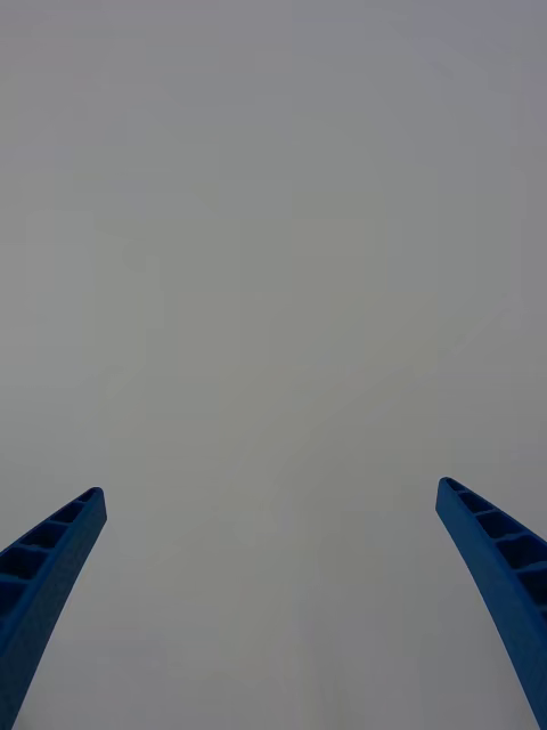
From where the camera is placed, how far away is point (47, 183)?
1.348 feet

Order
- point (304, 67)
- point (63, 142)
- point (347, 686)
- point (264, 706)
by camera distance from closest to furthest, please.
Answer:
point (347, 686) → point (264, 706) → point (304, 67) → point (63, 142)

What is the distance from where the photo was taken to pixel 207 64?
0.36 m

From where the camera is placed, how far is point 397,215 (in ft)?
1.01

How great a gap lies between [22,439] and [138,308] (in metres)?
0.17

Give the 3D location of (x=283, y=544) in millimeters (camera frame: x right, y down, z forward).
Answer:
(8, 123, 307)

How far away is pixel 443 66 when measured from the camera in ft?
1.01

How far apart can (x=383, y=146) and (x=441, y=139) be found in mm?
39

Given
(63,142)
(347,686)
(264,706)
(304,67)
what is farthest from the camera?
(63,142)

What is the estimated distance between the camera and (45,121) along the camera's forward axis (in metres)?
0.42

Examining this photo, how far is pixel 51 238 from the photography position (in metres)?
0.41

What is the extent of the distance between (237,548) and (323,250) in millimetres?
223

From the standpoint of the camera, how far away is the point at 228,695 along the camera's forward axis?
32.2cm

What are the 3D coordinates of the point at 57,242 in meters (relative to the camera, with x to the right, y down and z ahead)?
(-0.194, -0.112, 0.402)

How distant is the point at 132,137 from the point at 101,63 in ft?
0.28

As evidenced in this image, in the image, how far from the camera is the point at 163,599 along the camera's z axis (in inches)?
13.56

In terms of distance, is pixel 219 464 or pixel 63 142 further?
pixel 63 142

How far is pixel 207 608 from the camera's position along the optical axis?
0.33 meters

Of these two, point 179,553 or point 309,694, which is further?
point 179,553

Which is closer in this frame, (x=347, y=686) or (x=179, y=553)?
(x=347, y=686)

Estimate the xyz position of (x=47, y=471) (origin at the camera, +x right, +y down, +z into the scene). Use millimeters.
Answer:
(-203, 95, 400)

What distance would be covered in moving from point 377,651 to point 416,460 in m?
0.12

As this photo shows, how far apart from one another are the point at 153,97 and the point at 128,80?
3.4cm
